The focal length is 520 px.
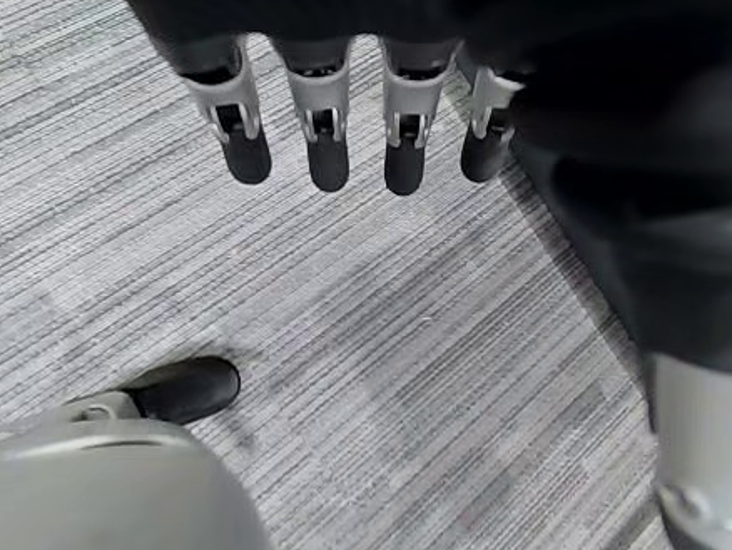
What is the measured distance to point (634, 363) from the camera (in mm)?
754

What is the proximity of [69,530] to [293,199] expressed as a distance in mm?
515

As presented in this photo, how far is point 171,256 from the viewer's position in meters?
0.603

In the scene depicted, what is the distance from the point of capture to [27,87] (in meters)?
0.588

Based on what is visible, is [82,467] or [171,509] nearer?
[171,509]

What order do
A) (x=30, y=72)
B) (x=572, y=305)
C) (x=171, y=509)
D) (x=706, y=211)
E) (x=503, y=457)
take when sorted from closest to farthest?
(x=706, y=211) < (x=171, y=509) < (x=30, y=72) < (x=503, y=457) < (x=572, y=305)

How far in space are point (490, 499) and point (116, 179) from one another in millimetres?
593

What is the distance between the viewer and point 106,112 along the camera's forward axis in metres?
0.606

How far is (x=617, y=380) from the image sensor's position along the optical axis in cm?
74.1

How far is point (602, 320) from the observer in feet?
2.456

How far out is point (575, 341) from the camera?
2.396 ft

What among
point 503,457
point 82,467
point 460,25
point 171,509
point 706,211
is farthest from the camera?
point 503,457

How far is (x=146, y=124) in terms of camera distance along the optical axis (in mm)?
615

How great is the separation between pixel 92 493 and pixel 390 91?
0.536ft

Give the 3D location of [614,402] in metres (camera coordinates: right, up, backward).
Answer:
(0.364, -0.187, -0.736)

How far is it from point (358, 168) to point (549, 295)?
12.67 inches

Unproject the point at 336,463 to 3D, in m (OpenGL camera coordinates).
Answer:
(-0.035, -0.227, -0.617)

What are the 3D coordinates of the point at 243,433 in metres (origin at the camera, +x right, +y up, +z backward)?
(-0.139, -0.181, -0.595)

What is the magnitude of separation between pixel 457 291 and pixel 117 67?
1.564 feet

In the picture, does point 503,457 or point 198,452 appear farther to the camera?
point 503,457

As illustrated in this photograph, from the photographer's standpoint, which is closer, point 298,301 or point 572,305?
point 298,301

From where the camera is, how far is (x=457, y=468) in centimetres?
65.5

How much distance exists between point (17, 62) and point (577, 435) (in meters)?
0.813
